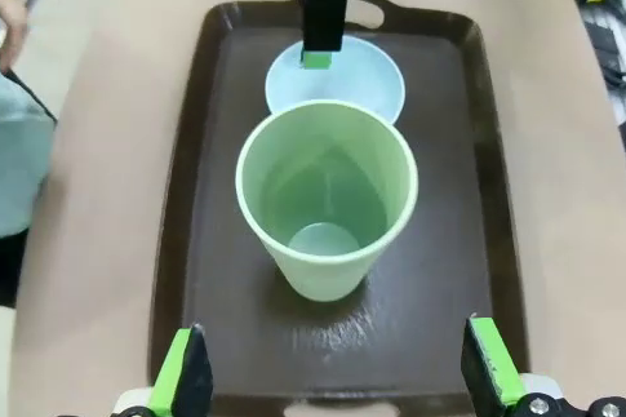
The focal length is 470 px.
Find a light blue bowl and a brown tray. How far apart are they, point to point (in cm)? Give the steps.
Light blue bowl: pixel (365, 78), depth ≈ 38.2 cm
Brown tray: pixel (385, 345), depth ≈ 35.1 cm
Difference in the image plane ≈ 21.5 cm
Depth difference = 38.2 - 35.1 = 3.1 cm
Distance = √(difference in the image plane² + depth difference²) = √(21.5² + 3.1²) = 21.7 cm
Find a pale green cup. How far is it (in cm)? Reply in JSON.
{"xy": [328, 174], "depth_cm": 30.2}
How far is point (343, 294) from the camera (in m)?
0.34
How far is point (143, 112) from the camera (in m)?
0.41
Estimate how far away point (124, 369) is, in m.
0.32
